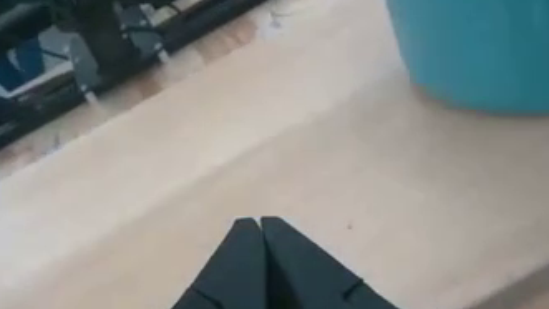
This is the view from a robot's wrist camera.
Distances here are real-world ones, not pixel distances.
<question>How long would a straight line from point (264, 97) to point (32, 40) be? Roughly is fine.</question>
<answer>84 cm</answer>
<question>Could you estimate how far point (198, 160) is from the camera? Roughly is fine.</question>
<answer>23 cm</answer>
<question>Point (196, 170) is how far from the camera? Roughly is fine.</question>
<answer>23 cm</answer>
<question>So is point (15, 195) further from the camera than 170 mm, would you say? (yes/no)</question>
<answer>yes</answer>
